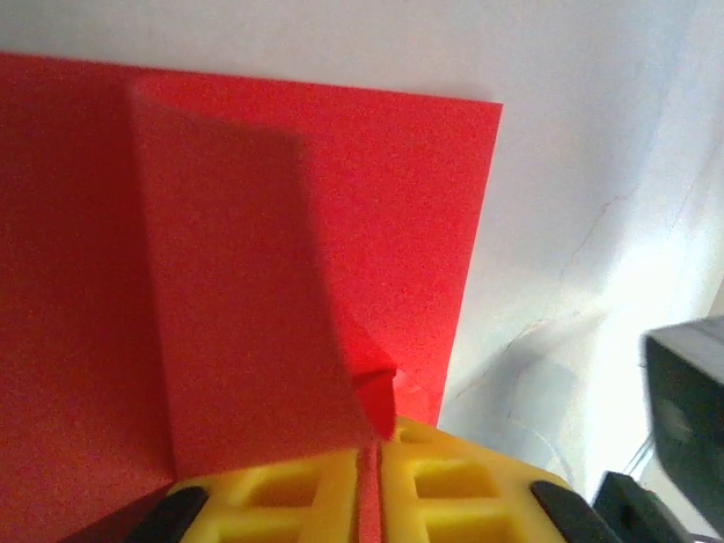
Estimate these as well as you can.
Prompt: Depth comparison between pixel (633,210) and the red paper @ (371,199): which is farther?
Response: pixel (633,210)

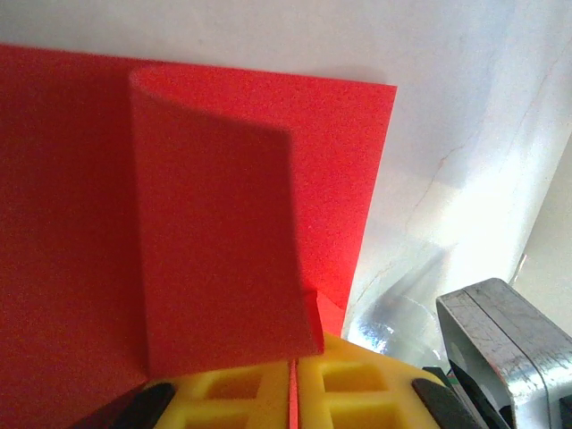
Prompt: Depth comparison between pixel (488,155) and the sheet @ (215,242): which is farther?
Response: pixel (488,155)

